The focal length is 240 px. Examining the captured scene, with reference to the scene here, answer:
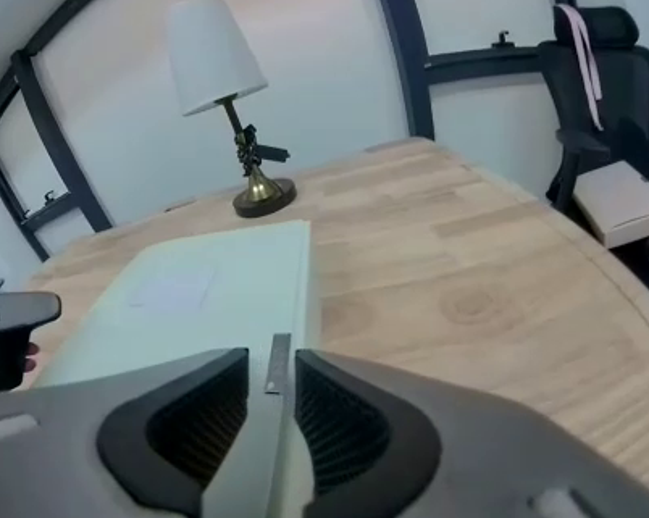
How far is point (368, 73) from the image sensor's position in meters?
0.73

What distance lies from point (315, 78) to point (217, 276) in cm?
85.0

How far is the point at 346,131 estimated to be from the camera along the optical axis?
33.36 inches

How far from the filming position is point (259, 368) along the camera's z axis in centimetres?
12.6

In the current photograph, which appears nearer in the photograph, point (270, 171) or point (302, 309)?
point (302, 309)

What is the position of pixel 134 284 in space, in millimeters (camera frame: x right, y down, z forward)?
(-173, 28, 185)

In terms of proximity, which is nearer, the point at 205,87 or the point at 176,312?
the point at 176,312

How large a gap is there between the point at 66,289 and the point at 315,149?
2.952ft

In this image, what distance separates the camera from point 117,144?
0.78 m

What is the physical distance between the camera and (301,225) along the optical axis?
24.1cm

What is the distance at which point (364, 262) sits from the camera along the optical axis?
261 mm

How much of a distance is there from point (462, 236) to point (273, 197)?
0.970ft

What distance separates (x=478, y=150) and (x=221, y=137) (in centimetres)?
103.9

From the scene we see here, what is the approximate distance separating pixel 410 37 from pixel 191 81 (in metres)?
0.77

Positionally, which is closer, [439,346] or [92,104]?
[439,346]

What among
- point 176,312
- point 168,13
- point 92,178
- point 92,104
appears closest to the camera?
point 176,312

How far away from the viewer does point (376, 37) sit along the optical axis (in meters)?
0.66

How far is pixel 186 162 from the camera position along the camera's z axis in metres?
0.87

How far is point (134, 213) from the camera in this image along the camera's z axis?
0.99m

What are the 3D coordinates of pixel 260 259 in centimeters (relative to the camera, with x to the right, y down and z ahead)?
(-5.2, 0.0, 19.5)

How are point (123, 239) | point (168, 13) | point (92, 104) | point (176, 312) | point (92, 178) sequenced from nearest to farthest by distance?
1. point (176, 312)
2. point (168, 13)
3. point (123, 239)
4. point (92, 104)
5. point (92, 178)

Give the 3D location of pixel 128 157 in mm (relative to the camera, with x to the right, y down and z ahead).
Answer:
(-874, -455, 820)

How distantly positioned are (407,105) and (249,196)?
0.72 meters
